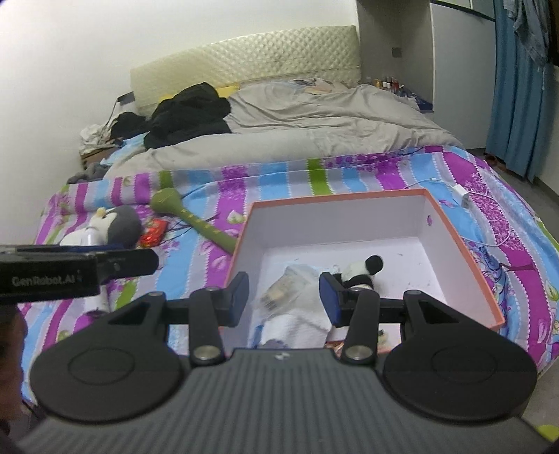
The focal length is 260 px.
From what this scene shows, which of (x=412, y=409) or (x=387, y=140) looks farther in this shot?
(x=387, y=140)

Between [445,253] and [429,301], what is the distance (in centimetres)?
34.6

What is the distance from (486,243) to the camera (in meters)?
0.42

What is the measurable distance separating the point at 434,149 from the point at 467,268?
2.018 feet

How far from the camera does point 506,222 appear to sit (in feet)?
1.47

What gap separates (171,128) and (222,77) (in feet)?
3.09

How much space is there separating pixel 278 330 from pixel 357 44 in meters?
2.07

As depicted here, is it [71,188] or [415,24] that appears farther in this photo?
[415,24]

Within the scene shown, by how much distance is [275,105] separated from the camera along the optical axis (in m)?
1.07

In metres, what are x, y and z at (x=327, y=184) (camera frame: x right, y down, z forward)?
(0.122, -0.091, 0.700)

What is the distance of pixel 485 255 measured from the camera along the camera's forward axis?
1.328 feet

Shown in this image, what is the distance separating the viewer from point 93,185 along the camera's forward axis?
797 millimetres

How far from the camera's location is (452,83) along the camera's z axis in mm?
1428

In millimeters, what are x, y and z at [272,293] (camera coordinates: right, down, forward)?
(-14, 101, 336)

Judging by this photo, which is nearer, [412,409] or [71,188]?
[412,409]

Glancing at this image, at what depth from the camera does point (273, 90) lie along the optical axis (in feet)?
3.65

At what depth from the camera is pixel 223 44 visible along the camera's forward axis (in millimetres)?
1600
